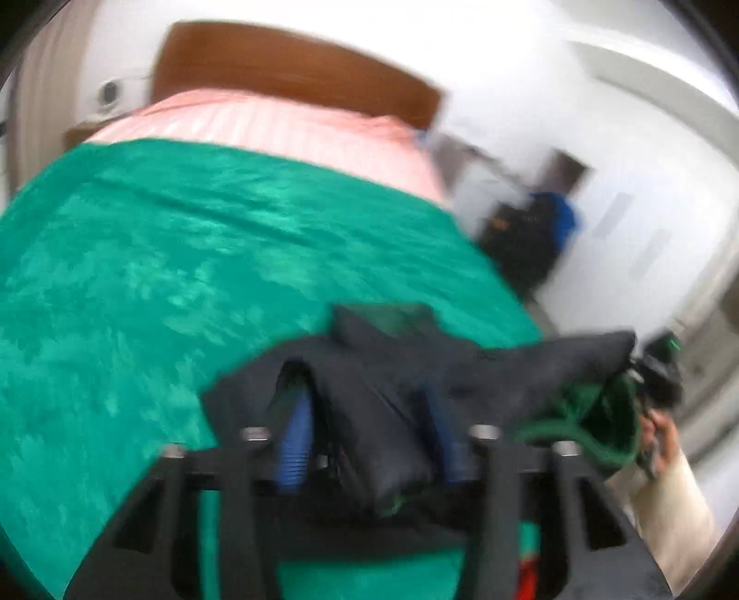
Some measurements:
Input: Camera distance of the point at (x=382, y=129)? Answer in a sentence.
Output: The distance between the lens and the point at (x=382, y=129) is 145.6 cm.
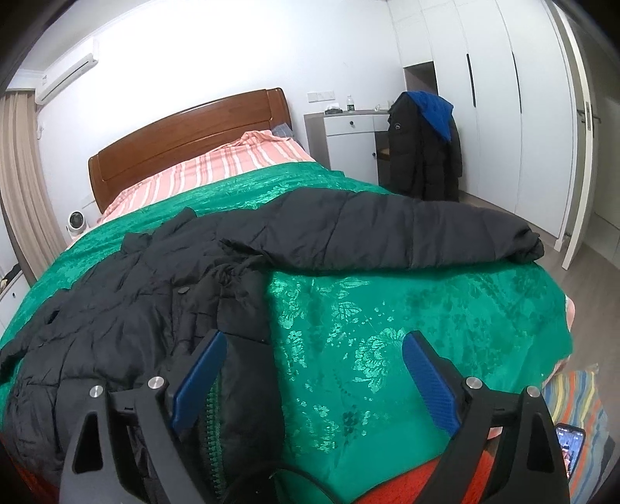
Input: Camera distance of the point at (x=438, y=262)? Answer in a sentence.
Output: The distance between the lens and the point at (x=438, y=262) is 22.6 cm.
